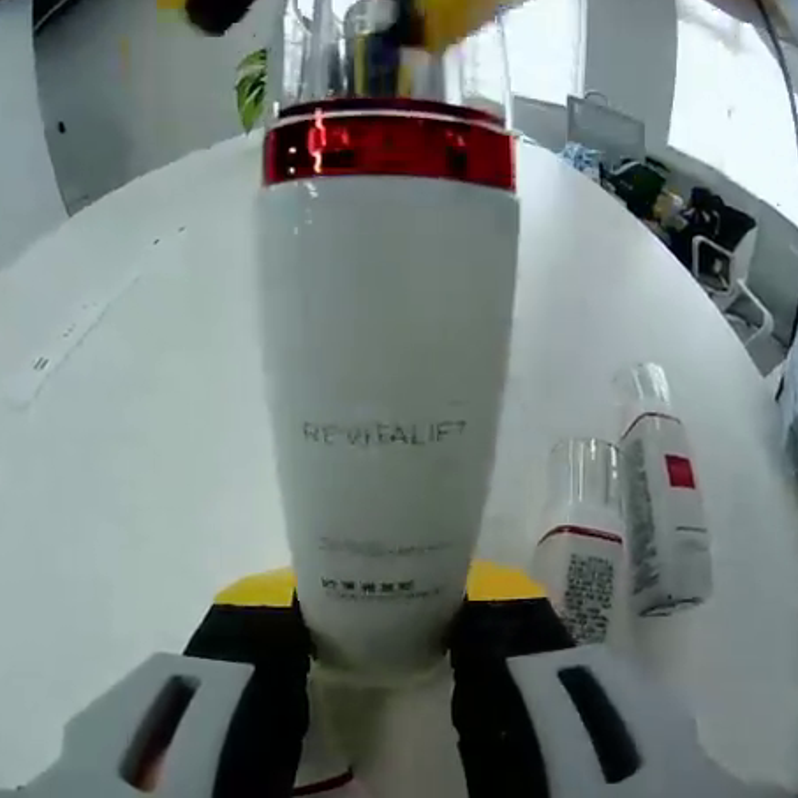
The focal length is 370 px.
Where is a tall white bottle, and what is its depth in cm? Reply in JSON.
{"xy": [386, 206], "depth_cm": 4.1}
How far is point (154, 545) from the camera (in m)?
0.13
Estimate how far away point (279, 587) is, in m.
0.09
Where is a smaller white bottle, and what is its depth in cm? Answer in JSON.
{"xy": [578, 555], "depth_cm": 9.7}
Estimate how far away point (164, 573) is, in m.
0.12
